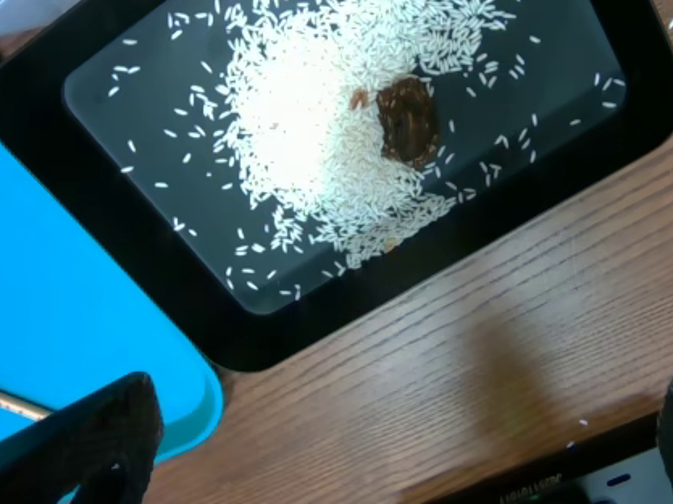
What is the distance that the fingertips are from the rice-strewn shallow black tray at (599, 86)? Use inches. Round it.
9
